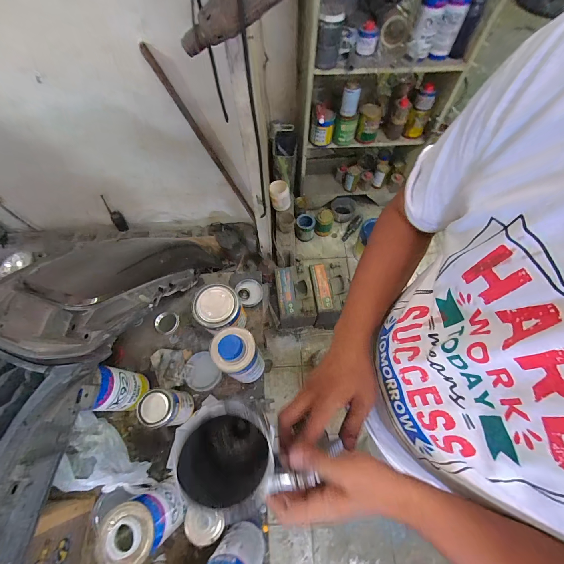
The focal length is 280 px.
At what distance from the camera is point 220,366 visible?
1.592 ft

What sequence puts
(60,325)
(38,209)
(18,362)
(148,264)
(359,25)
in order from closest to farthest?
(18,362)
(60,325)
(148,264)
(359,25)
(38,209)

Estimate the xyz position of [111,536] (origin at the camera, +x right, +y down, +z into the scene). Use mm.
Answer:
(-244, 366, 393)

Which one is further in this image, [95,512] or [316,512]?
[95,512]

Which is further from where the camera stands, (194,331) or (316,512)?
(194,331)

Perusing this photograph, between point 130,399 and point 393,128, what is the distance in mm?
1594

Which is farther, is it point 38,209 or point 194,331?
point 38,209

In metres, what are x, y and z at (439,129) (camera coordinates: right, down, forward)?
(0.798, -0.775, 1.406)

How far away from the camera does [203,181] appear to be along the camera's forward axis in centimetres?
122.6

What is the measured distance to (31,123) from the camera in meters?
1.024

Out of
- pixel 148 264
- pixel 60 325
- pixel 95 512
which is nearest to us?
pixel 60 325

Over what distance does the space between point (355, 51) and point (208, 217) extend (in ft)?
3.280

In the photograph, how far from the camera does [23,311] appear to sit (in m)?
0.486

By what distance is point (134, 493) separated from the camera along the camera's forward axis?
57.9 centimetres

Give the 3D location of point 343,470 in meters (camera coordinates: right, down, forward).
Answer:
(0.062, 0.192, 0.279)

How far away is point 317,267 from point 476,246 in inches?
45.04

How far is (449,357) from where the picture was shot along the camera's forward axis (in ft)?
0.851

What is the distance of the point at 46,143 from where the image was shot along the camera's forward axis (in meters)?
1.108

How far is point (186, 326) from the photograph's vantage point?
740 mm

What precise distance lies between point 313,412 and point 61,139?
1369 mm

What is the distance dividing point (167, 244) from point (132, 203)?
723 mm

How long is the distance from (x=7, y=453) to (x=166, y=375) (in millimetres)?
301

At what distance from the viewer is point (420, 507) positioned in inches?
10.65
